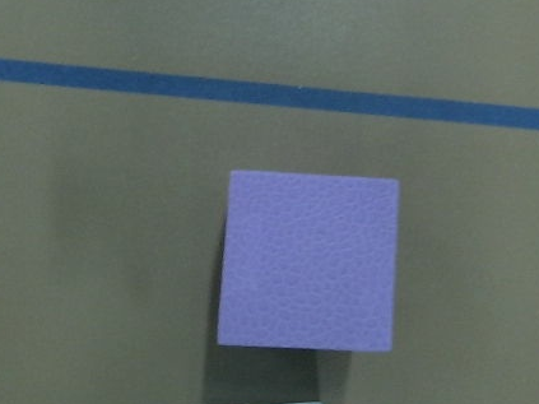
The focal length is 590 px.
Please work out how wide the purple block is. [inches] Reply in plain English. Around 2.4 in across.
